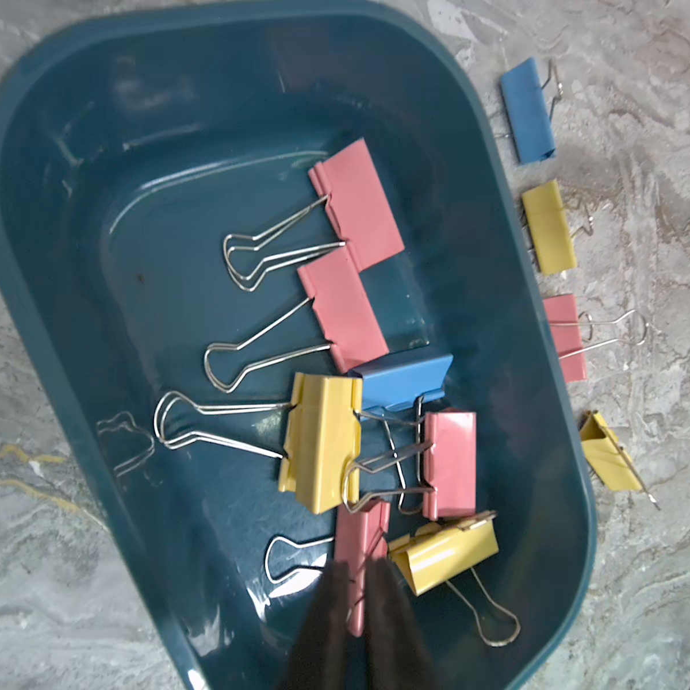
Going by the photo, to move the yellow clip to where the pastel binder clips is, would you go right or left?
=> Left
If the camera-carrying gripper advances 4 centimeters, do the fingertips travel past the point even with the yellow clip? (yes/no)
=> No
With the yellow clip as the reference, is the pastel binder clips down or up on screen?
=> Up
